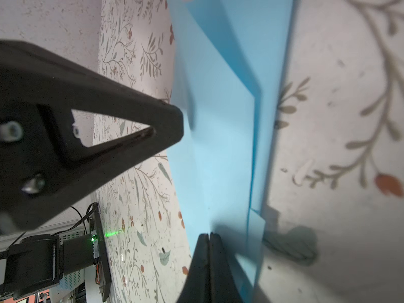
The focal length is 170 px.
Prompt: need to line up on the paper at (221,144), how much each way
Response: 0.3 in right, 1.9 in up.

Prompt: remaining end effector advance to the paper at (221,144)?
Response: 0.8 in.

